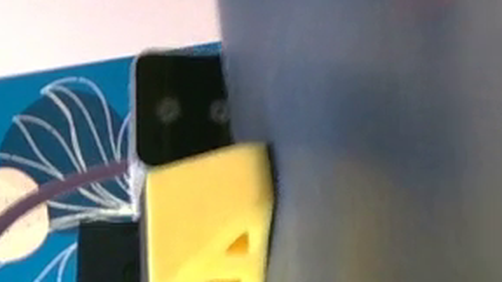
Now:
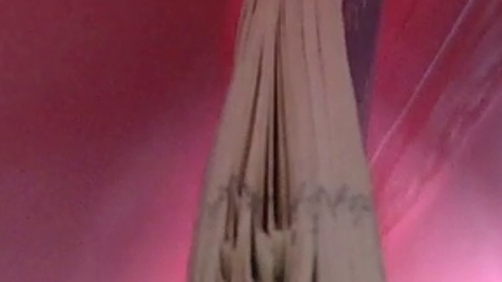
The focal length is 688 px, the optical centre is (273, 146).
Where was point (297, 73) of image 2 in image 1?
out of view
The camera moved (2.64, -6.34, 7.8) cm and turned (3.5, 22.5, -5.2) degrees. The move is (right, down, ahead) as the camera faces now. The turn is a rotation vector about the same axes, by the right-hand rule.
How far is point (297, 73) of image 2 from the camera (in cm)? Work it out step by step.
Same point in image 1: out of view, so can't triangulate
Depth by eye ~ 6.6 cm
